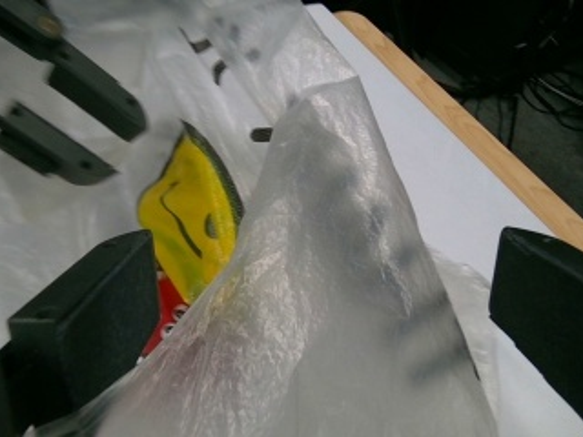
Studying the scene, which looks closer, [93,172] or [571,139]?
[93,172]

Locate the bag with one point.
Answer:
(343, 301)

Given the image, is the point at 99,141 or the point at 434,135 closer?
the point at 99,141

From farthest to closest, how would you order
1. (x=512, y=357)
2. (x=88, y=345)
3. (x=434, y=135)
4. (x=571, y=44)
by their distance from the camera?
(x=571, y=44)
(x=434, y=135)
(x=512, y=357)
(x=88, y=345)

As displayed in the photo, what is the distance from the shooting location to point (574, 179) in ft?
4.315

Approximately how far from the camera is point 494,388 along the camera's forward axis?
0.247 meters

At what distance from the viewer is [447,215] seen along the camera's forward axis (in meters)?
0.318

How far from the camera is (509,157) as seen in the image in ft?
1.272

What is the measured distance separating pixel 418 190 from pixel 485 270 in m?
0.081

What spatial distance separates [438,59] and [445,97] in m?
1.217

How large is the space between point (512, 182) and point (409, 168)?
105mm

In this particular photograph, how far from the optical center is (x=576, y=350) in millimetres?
70

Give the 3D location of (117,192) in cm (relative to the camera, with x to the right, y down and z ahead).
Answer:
(-12.5, -1.9, 28.4)

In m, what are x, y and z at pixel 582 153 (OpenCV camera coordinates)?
(1.024, -0.228, 1.386)

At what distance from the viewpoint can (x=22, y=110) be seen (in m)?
0.134

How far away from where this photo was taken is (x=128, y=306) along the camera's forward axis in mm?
79

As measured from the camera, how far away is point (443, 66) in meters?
1.486

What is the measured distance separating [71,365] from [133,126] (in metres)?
0.129
